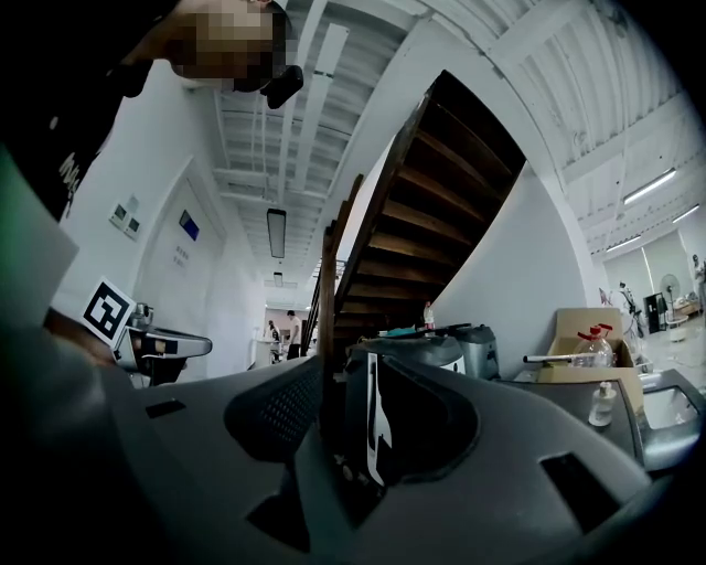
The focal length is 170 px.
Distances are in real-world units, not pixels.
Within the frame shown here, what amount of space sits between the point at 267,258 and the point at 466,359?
371.5cm

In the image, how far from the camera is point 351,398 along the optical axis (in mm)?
927

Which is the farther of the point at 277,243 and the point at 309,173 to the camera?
the point at 277,243

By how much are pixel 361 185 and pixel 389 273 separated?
84.3 cm

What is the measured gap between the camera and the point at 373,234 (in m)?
1.311

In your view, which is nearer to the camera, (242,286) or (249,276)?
(242,286)

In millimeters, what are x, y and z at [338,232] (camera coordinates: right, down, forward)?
(-151, -457, 1657)

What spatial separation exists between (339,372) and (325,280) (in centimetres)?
110.1

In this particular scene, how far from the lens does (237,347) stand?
8.001 ft

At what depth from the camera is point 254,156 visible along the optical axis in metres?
1.195

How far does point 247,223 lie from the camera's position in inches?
88.21

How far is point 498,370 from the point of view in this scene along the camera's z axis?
1053 mm

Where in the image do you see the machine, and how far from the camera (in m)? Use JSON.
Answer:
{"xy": [410, 351], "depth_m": 0.731}

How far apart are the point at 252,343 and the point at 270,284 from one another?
1583 mm

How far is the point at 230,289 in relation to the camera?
205.7 centimetres

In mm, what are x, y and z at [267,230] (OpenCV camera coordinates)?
(-1355, -749, 2428)

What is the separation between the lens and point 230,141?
40.48 inches

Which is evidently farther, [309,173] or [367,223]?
[309,173]
